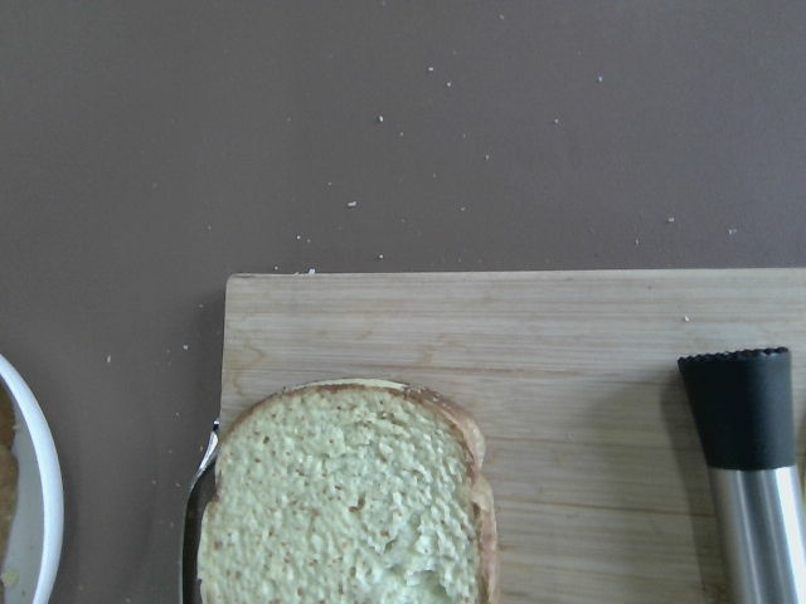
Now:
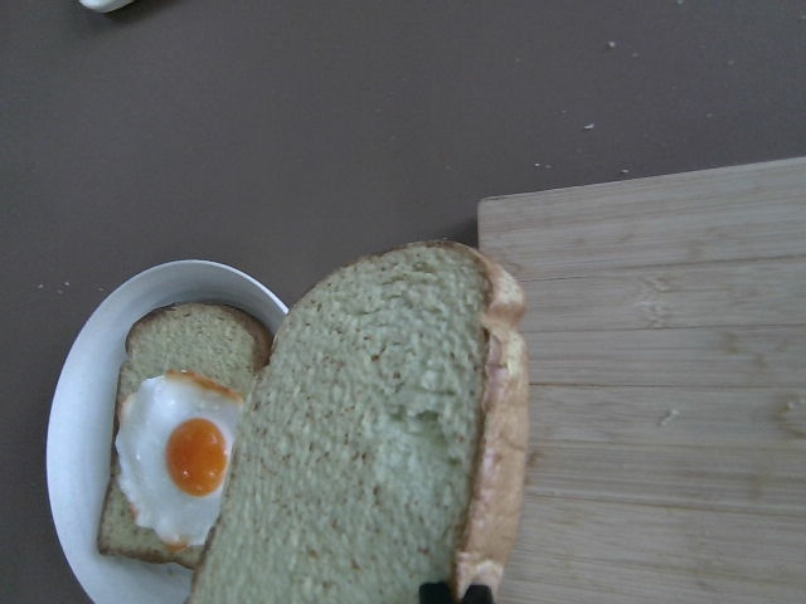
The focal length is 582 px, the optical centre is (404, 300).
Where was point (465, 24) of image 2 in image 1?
[240, 69]
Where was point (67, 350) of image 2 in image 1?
out of view
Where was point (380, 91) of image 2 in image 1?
[147, 129]
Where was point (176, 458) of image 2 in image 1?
out of view
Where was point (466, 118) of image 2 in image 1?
[232, 176]
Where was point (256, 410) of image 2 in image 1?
moved
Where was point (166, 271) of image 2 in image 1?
out of view
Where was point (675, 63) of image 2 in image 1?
[435, 152]
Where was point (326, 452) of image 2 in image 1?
moved
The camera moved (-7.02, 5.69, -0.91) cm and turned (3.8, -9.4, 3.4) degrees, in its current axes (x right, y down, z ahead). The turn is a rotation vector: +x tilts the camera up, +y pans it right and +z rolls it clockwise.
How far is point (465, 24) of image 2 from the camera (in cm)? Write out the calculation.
In image 1: (240, 69)
Lens distortion: small
Corrected for the turn = (240, 69) rotated by (-3.8, 9.4, -3.4) degrees = (330, 126)
Shift in x = 330 - 465 = -135 px
Pixels from centre = 330 - 404 = -74 px
Depth = (focal length × move right - pixels from centre × move ahead) / shift = (582 × (-7.02) - (-74) × (-0.91)) / (-135) = (-4085.64 - 67.34) / (-135) = -4152.98 / (-135) = 30.8 cm
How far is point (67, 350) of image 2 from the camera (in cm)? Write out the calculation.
In image 1: out of view, so can't triangulate
Depth ≈ 40.0 cm
